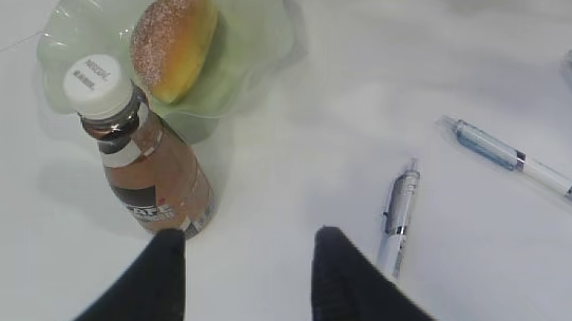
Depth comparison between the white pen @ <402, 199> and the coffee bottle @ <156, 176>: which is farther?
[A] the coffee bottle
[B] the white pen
B
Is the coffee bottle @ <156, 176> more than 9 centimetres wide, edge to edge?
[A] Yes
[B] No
B
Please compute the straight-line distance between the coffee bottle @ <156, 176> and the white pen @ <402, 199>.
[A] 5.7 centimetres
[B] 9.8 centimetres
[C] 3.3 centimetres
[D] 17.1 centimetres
D
